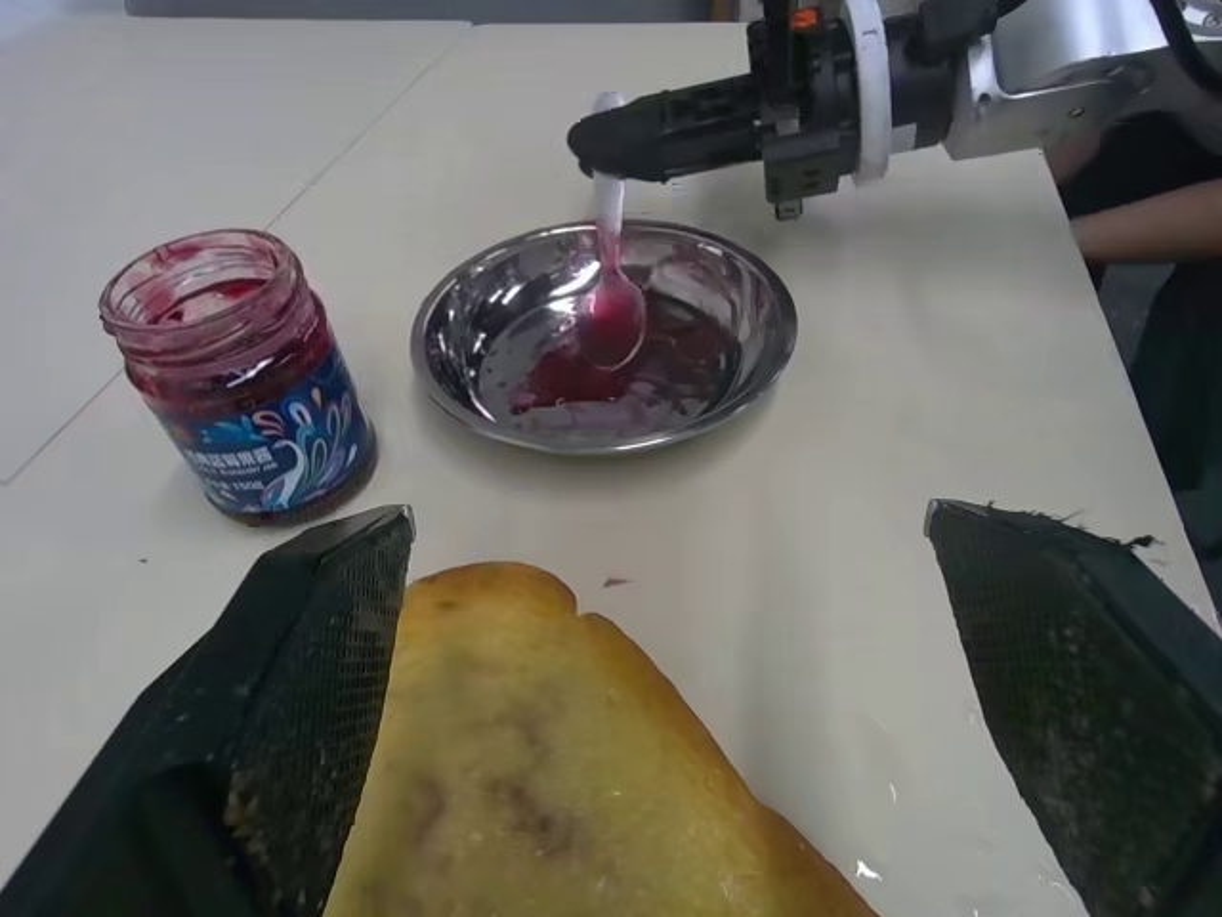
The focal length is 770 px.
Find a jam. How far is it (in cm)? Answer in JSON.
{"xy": [214, 316], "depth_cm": 19.4}
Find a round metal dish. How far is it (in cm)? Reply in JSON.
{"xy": [493, 319], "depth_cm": 30.3}
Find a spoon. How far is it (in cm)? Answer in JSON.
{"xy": [613, 306], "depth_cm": 28.2}
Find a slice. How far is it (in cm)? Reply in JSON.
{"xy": [545, 782], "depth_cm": 16.6}
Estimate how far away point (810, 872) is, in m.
0.150
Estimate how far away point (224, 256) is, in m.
0.218
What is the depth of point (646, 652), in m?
0.208
